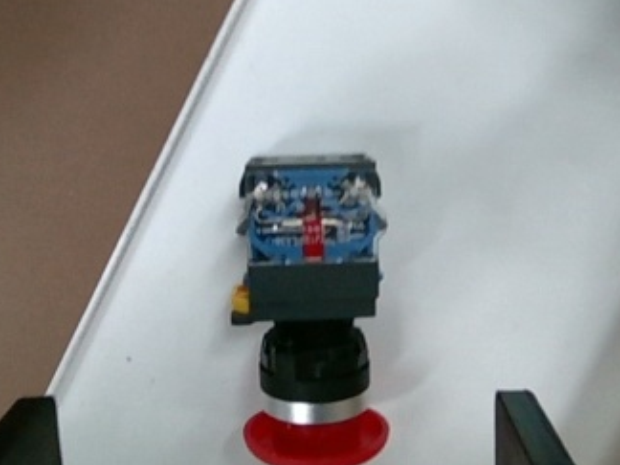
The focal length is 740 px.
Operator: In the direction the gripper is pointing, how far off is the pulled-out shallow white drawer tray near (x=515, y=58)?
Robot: About 0.081 m
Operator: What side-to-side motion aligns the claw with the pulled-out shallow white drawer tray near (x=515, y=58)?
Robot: 0.072 m right
